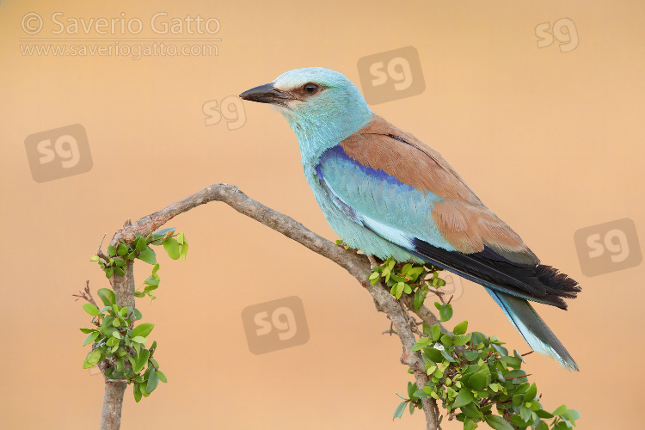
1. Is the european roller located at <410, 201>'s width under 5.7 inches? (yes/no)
Yes
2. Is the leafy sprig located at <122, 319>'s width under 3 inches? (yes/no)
Yes
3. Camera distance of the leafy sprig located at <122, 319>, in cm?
It's about 63.4 centimetres away.
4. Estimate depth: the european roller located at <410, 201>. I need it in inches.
I'd estimate 26.6 inches.
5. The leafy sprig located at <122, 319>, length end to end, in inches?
About 3.7 inches, I think.
